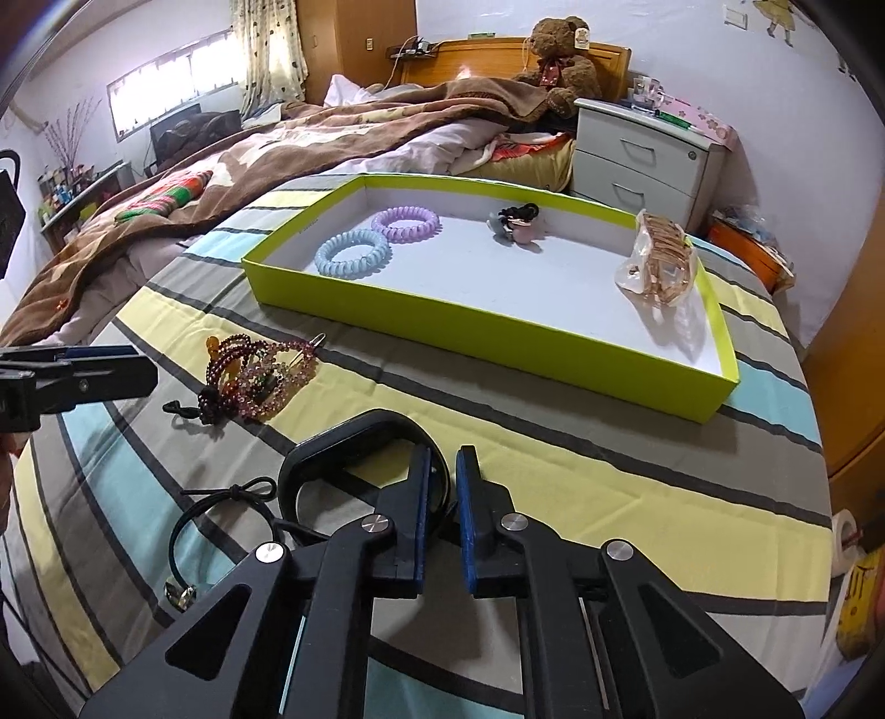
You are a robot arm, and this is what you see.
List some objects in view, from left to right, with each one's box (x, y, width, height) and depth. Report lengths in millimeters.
- brown blanket: [0, 77, 547, 269], 704 mm
- beaded bracelet: [163, 334, 162, 90], 152 mm
- black cord bracelet: [165, 477, 119, 135], 117 mm
- green shallow box: [242, 174, 496, 248], 184 mm
- black fitness band: [278, 409, 172, 130], 125 mm
- blue spiral hair tie: [314, 228, 76, 51], 212 mm
- purple spiral hair tie: [372, 206, 69, 37], 237 mm
- gray drawer cabinet: [572, 99, 156, 133], 687 mm

